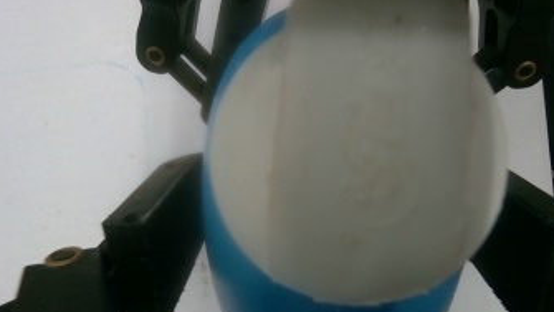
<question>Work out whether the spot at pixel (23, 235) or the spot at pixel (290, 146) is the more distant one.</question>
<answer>The spot at pixel (23, 235).</answer>
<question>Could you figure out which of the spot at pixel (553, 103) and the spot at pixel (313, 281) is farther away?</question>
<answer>The spot at pixel (553, 103).</answer>
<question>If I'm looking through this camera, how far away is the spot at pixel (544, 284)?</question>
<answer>Around 71 millimeters.</answer>
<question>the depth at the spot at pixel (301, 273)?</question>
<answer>Around 67 millimeters.</answer>
